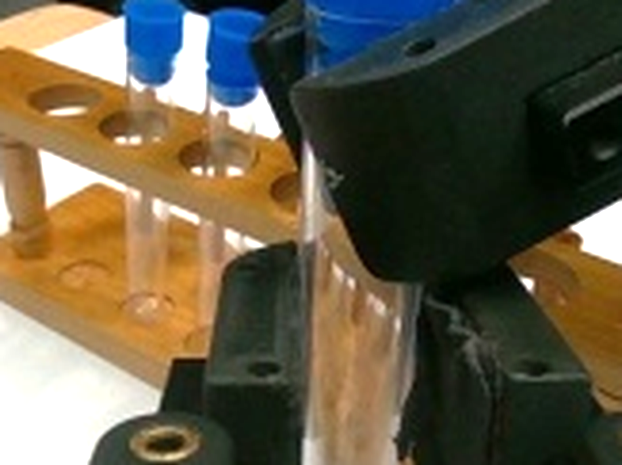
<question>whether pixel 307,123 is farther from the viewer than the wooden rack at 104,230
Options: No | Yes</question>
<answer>No</answer>
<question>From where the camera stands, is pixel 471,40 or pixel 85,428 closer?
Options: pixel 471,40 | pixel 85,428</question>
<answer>pixel 471,40</answer>
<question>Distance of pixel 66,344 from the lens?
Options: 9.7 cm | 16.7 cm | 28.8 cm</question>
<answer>28.8 cm</answer>
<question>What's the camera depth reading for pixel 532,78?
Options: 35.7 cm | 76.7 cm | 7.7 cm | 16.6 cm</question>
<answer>7.7 cm</answer>
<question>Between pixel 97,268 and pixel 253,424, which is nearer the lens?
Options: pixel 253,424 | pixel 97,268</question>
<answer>pixel 253,424</answer>
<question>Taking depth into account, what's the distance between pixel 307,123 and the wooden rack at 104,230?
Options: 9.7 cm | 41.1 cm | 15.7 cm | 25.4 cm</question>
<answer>25.4 cm</answer>
